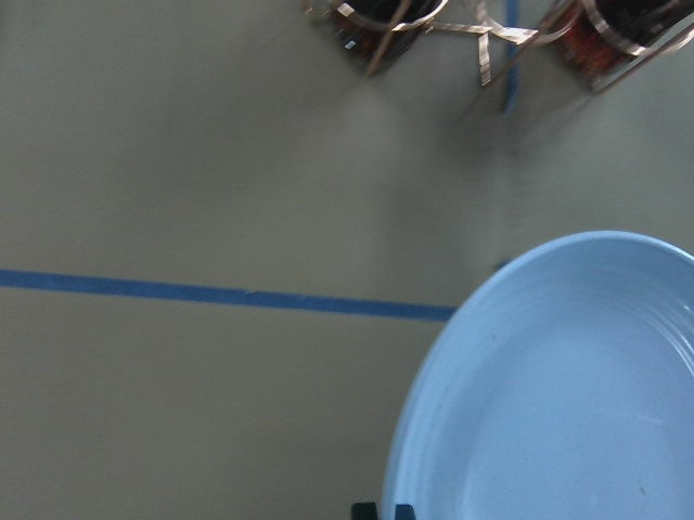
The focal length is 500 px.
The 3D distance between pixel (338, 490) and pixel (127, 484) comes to 4.7 inches.
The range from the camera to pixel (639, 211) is 14.2 inches.
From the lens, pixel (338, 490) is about 11.6 inches away.
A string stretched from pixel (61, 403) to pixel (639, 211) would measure 15.5 inches.
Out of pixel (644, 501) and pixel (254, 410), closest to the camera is pixel (644, 501).
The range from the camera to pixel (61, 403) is 11.0 inches.
